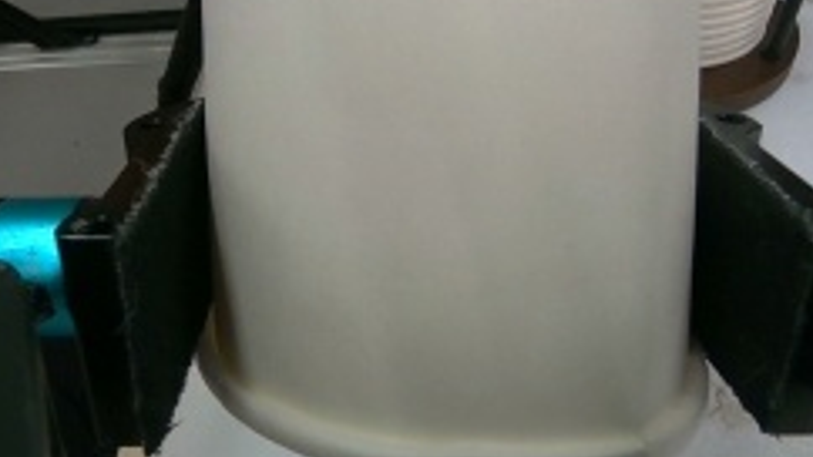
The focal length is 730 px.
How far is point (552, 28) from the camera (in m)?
0.07
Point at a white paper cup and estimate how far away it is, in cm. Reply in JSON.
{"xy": [448, 126], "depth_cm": 6.5}
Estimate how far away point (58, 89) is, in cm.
153.6
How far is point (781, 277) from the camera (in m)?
0.07
